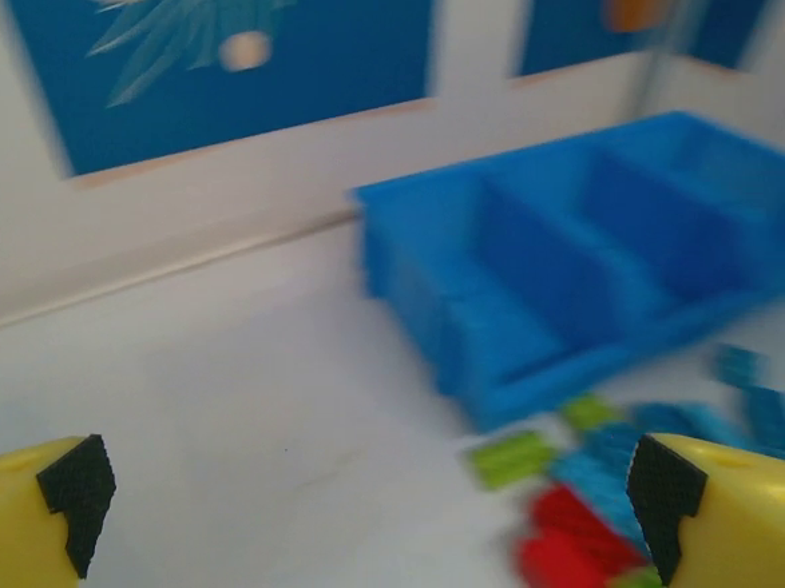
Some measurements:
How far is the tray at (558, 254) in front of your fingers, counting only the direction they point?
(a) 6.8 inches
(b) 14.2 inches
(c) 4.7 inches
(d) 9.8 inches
b
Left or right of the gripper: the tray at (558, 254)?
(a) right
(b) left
a
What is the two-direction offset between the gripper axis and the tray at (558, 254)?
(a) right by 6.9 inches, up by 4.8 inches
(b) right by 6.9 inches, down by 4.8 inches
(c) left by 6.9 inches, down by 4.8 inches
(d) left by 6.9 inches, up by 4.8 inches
b
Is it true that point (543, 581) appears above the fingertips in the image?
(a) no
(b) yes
a
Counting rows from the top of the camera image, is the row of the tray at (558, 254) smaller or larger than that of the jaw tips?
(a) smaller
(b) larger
a
